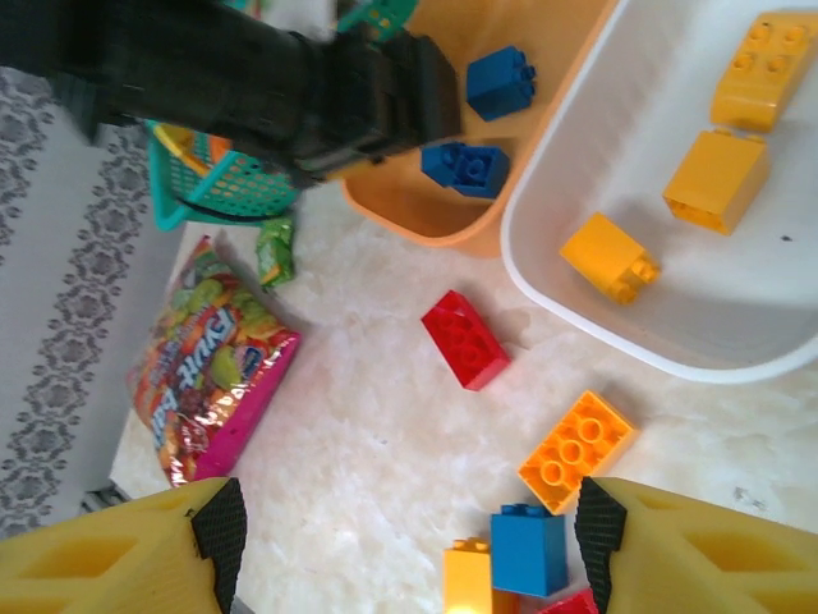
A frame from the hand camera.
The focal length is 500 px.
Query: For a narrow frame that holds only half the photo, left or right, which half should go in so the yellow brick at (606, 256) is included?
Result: Right
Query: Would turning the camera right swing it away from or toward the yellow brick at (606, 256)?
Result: Toward
